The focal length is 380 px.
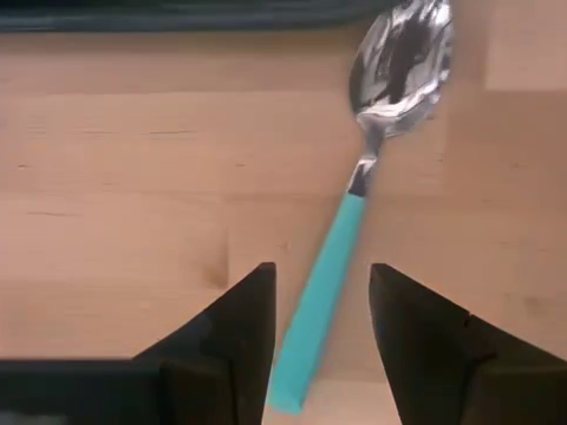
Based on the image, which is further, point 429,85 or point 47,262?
point 47,262

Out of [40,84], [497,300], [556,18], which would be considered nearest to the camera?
[556,18]

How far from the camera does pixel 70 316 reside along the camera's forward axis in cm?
21.0

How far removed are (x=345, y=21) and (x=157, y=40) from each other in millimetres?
84

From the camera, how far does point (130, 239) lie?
194 millimetres

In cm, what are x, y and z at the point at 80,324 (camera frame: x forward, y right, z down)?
(20.9, -11.0, 6.1)

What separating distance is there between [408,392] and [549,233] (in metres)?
0.121

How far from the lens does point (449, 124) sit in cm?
15.7

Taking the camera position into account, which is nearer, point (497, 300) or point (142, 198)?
point (497, 300)

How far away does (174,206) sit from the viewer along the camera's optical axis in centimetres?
18.7

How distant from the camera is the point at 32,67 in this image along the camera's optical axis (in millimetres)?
188

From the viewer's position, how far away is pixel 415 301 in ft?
0.247

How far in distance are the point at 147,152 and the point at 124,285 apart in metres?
0.070

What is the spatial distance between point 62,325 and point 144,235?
2.96 inches

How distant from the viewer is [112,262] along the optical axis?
199 mm

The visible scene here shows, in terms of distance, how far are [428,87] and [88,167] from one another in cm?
16.3

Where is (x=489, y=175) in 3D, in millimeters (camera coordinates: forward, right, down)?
(158, 86, -15)

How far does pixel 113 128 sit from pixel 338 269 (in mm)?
125

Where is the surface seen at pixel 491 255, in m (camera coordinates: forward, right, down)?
(0.163, 0.090, 0.019)

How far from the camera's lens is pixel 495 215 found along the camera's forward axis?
0.525 feet

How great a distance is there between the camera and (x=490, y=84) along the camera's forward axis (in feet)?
0.498

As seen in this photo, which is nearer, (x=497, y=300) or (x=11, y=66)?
(x=497, y=300)

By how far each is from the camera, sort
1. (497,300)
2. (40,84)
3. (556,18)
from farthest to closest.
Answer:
1. (40,84)
2. (497,300)
3. (556,18)
